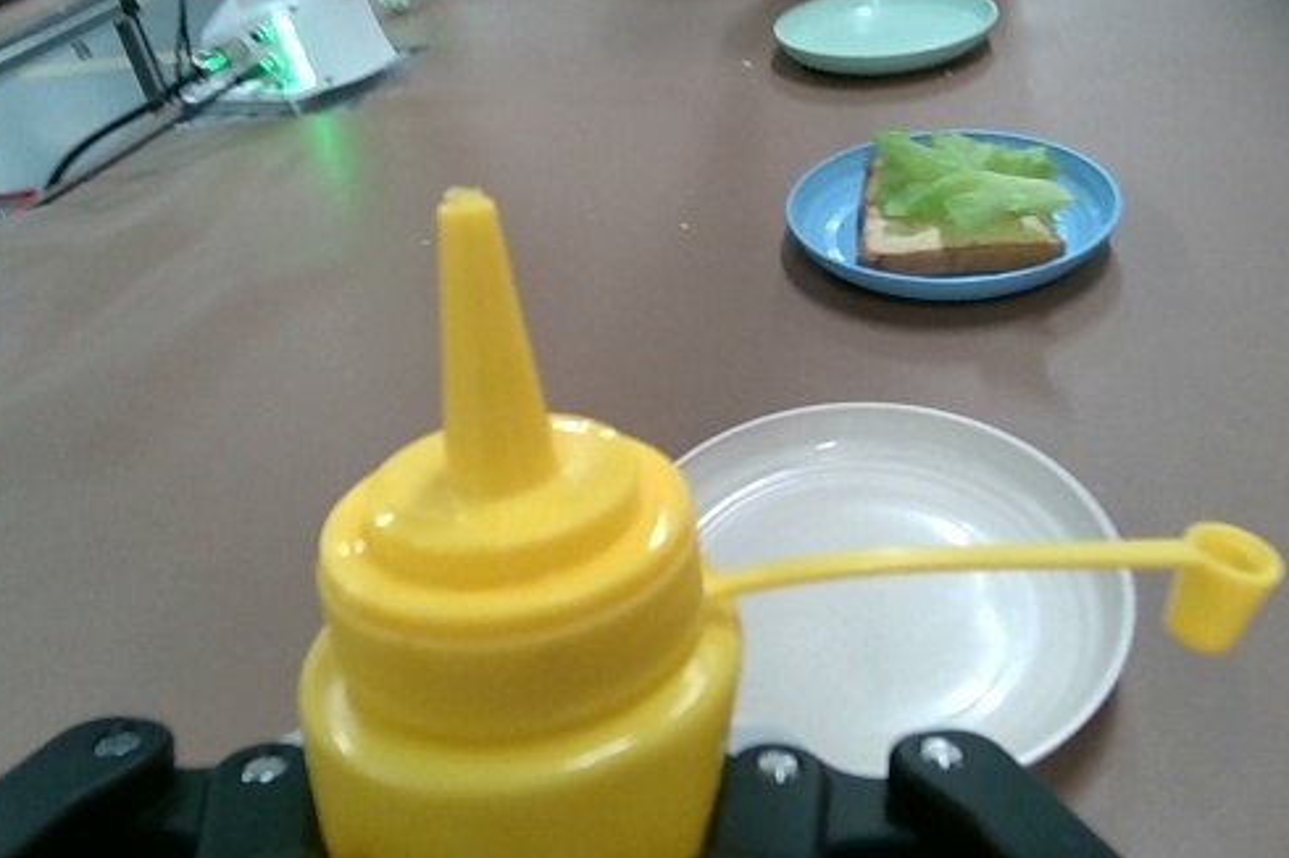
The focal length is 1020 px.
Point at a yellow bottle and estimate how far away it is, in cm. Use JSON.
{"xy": [516, 693], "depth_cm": 8.9}
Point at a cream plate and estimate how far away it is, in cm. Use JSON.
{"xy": [861, 32], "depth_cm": 96.0}
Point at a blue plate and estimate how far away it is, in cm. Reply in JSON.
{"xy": [827, 198], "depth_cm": 67.1}
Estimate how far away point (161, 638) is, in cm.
45.4
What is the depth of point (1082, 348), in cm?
52.7
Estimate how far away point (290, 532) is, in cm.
50.1
